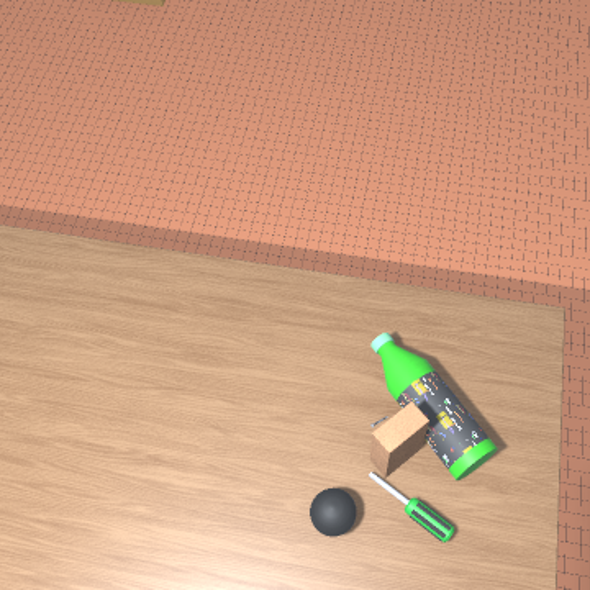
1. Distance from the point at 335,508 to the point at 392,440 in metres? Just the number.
0.109
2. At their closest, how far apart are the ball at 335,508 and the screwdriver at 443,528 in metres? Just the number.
0.039
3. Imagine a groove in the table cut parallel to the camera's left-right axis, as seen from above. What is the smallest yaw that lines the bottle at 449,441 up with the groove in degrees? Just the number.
58
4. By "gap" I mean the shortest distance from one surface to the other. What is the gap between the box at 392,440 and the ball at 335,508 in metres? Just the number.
0.053
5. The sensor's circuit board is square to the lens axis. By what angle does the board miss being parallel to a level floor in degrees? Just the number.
29
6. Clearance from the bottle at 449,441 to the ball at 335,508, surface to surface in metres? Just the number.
0.118
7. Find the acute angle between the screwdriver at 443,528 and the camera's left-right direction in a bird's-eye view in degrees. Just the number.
40
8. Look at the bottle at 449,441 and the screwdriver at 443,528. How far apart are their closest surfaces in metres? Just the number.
0.046
